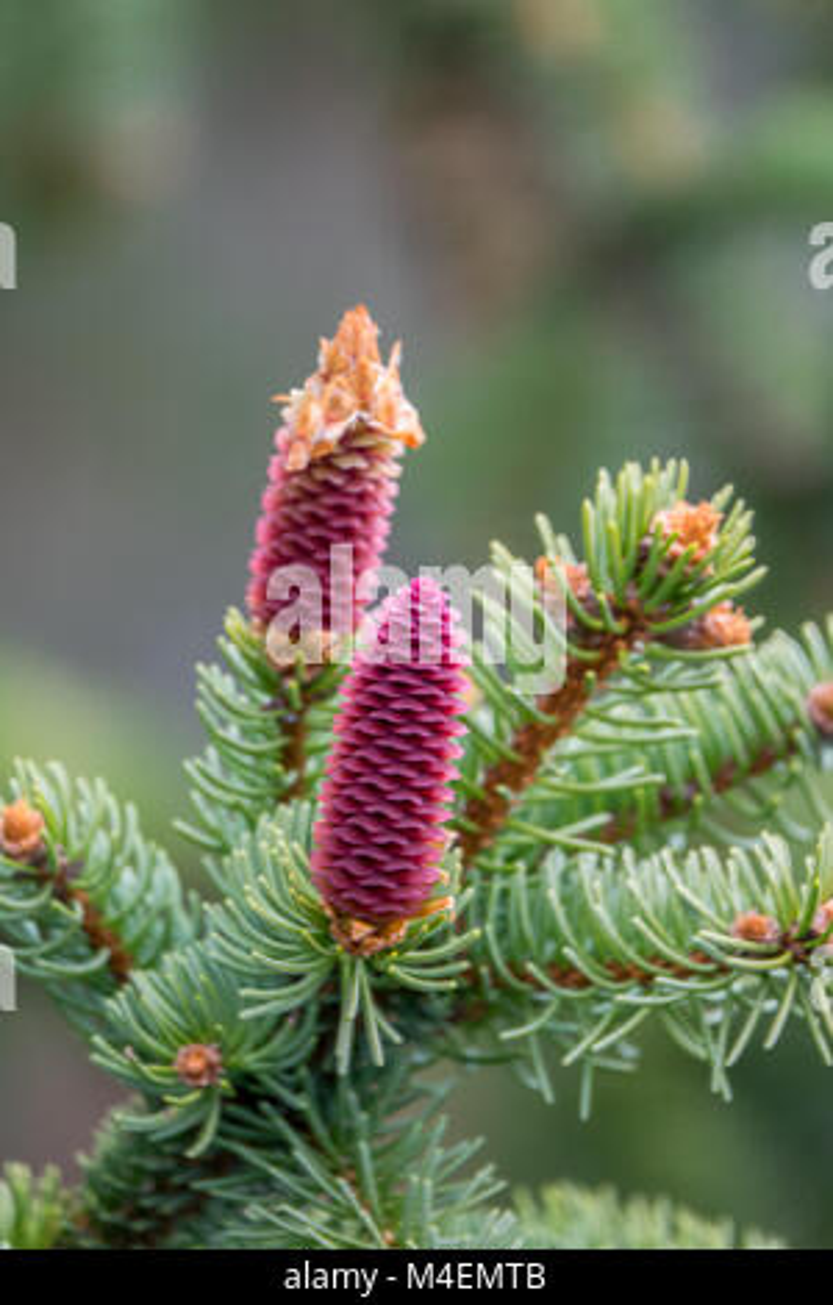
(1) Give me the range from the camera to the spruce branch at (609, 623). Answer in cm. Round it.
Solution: 29 centimeters
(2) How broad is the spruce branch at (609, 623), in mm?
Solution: 27 millimeters
